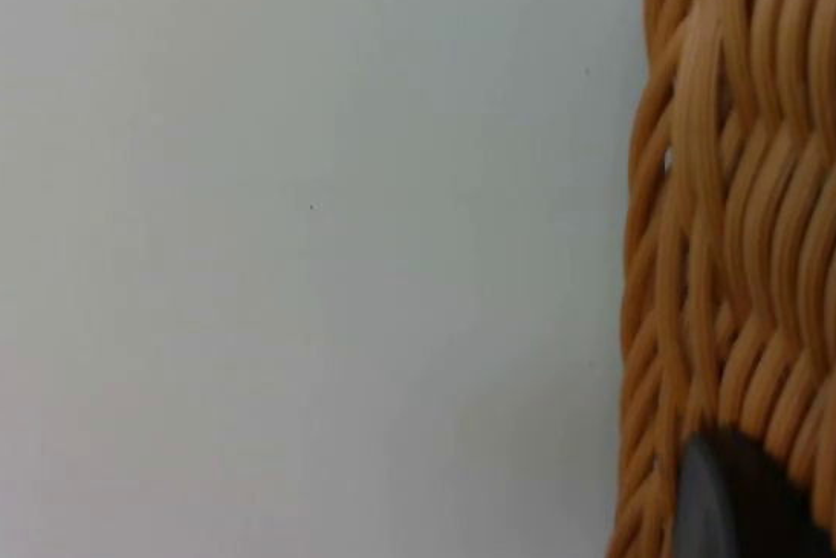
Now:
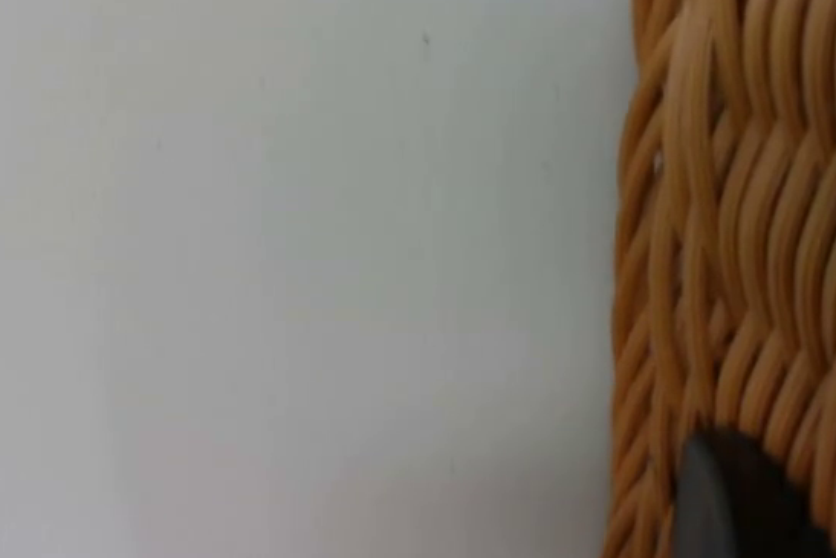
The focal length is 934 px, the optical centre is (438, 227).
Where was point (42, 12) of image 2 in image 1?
out of view
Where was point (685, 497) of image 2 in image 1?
on the gripper
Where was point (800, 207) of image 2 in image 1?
moved
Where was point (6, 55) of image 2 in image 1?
out of view
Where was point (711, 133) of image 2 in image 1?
moved
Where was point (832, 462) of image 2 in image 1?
on the gripper
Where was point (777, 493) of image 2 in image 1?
on the gripper
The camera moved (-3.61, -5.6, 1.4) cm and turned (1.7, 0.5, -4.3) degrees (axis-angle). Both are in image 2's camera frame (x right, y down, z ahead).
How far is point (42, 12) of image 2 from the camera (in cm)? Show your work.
In image 1: out of view, so can't triangulate
Depth by eye ≈ 14.1 cm
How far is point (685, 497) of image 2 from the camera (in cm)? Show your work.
In image 1: it moves with the camera, so can't triangulate
Depth by eye ≈ 11.6 cm
